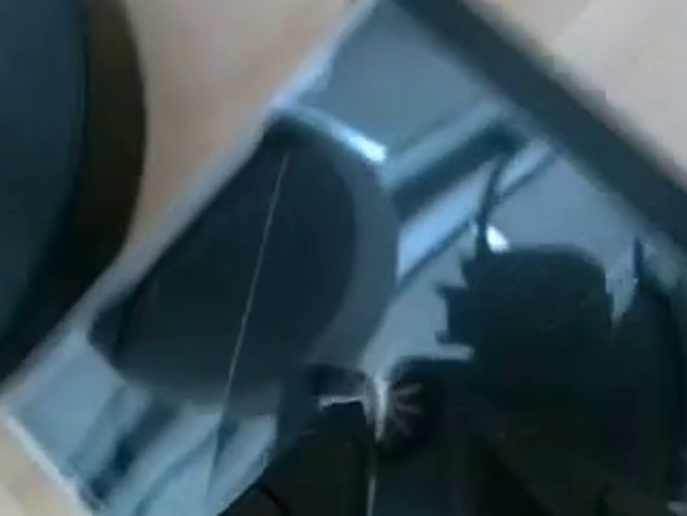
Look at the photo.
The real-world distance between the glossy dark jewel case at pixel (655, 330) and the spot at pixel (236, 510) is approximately 99 mm.
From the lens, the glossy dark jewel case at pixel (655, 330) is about 135 mm away.
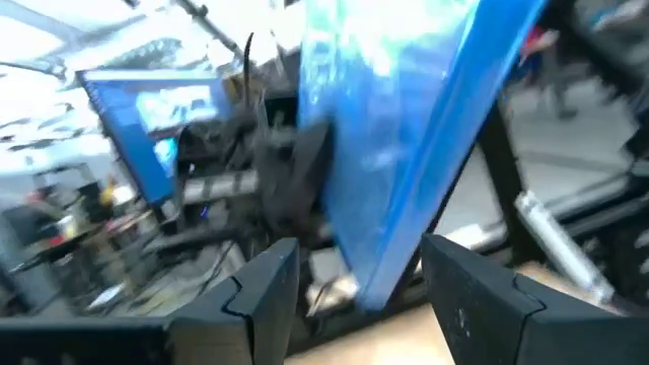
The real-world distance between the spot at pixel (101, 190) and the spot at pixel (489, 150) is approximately 4727 mm.
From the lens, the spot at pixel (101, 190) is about 4065 mm away.
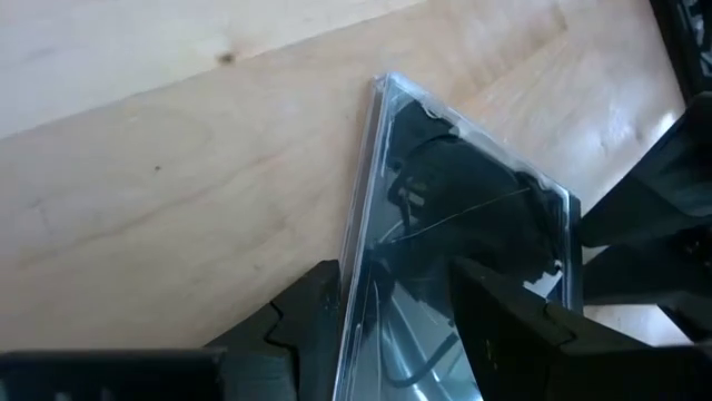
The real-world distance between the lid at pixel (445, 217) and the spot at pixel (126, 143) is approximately 98 mm.
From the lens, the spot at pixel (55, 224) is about 68 mm away.
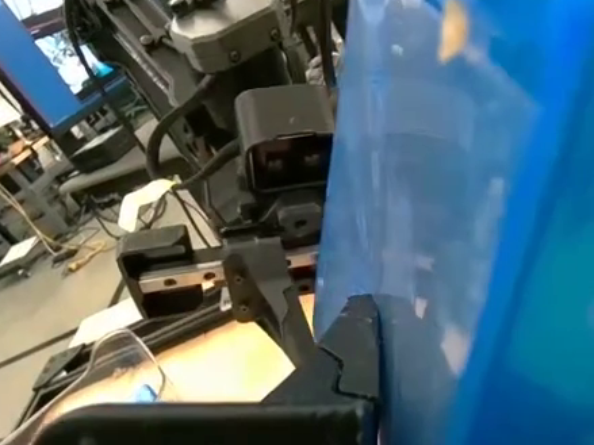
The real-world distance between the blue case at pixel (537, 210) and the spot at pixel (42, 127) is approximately 1112 mm.
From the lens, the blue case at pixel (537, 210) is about 44 mm away.
